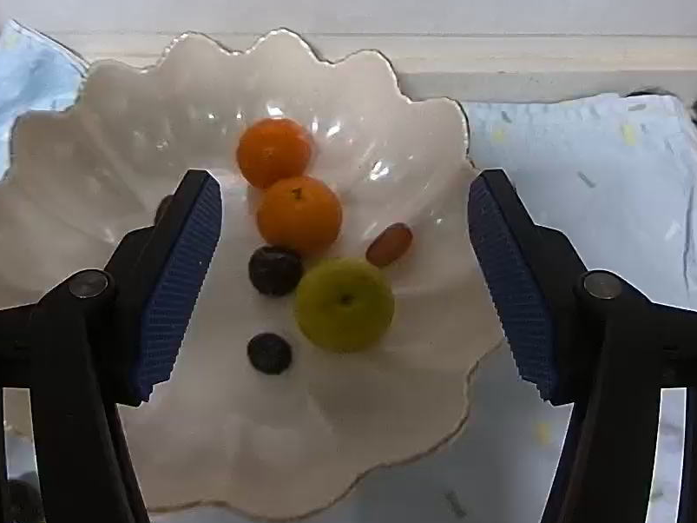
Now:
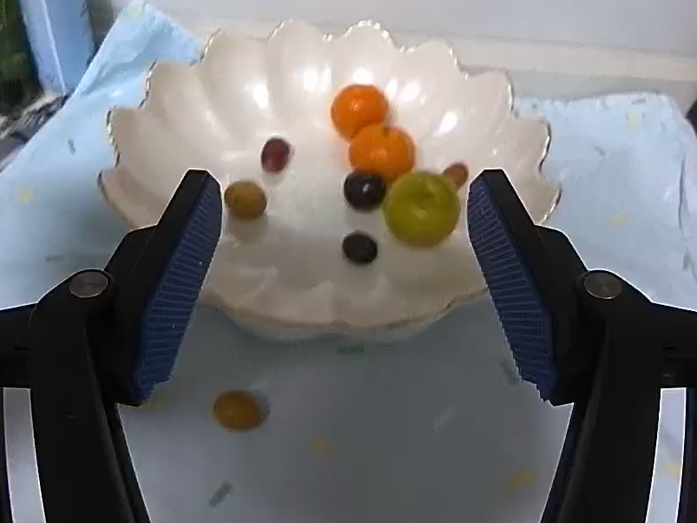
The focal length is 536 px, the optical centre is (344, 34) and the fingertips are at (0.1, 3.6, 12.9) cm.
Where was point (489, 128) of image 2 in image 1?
[434, 176]
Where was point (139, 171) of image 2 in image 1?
[3, 266]
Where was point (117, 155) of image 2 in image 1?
out of view
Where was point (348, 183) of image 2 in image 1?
[255, 263]
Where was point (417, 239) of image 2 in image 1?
[338, 346]
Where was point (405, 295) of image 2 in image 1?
[328, 420]
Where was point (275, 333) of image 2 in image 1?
[162, 487]
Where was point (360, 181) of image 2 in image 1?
[270, 258]
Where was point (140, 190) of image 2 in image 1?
[8, 288]
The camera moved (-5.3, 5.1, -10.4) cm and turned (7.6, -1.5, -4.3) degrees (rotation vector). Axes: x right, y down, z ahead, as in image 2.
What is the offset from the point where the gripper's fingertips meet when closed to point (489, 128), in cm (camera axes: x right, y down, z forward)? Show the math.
Same point in image 1: (434, 176)
Lens distortion: small
With the camera's turn undone = (434, 176) rotated by (-7.6, 1.5, 4.3) degrees = (439, 264)
Parallax in y = 264 - 128 = 136 px
Pixels from centre = 264 - 34 = 230 px
Depth = (focal length · move down - pixels from centre · move ahead) / parallax = (536 · 5.1 - 230 · (-10.4)) / 136 = (2733.6 - (-2392)) / 136 = 5125.6 / 136 = 37.7 cm
Right of the camera ≈ 10.5 cm
Down from the camera ≈ 6.8 cm
Offset = (right, down, depth) - fingertips = (10.5, 6.8, 37.7) - (0.1, 3.6, 12.9) = (10.4, 3.2, 24.8) cm
Between the fingers? no
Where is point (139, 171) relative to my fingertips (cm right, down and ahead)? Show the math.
Same point in image 1: (3, 266)
Lens distortion: too large to triangulate
Estimated depth ≈ 31.2 cm
Right of the camera ≈ -12.9 cm
Down from the camera ≈ 8.6 cm
Offset = (right, down, depth) - fingertips = (-12.9, 8.6, 31.2) - (0.1, 3.6, 12.9) = (-13.0, 5.0, 18.3) cm
Between the fingers? no
